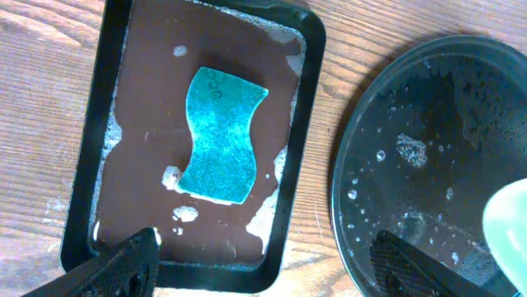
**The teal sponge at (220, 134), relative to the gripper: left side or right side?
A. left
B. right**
A.

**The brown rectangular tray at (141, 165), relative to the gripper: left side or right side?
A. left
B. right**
A.

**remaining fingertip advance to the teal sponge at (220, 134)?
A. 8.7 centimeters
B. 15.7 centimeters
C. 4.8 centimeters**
B.

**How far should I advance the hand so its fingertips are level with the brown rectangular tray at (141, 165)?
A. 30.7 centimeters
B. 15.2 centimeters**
B.

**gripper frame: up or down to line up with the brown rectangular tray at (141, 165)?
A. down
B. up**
A.

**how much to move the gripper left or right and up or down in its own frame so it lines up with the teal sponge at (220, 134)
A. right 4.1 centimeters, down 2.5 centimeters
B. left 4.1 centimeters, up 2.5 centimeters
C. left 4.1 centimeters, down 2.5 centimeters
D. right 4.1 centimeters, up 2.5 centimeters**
C.

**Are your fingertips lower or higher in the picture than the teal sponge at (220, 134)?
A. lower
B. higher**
A.

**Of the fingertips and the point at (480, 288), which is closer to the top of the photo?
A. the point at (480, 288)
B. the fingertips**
B.

